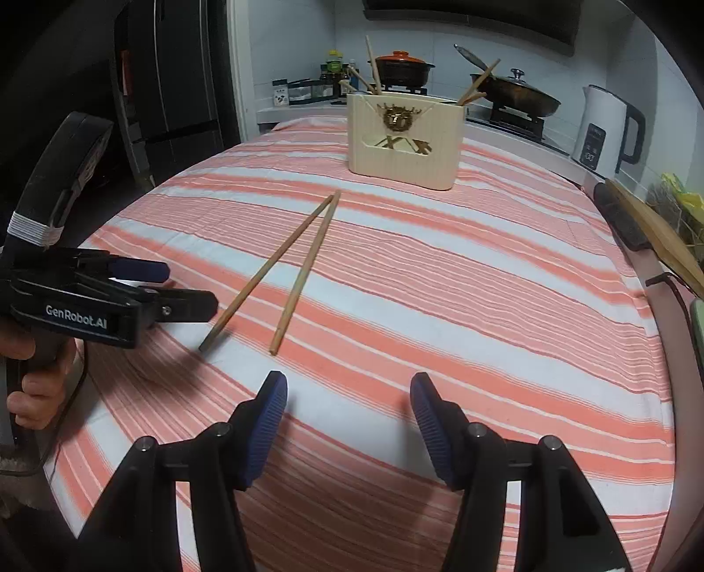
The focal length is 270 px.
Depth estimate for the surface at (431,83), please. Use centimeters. 85.7 cm.
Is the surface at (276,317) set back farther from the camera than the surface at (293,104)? No.
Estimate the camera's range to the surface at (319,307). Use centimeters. 19.4 cm.
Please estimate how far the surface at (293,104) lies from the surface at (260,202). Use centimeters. 76.5 cm.
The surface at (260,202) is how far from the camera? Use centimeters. 31.4 cm.
